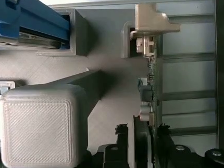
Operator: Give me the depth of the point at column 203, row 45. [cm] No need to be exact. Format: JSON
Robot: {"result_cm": 20}
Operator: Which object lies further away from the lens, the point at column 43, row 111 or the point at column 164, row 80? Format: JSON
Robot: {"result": "point at column 164, row 80"}
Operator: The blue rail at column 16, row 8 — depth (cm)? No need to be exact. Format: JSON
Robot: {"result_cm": 9}
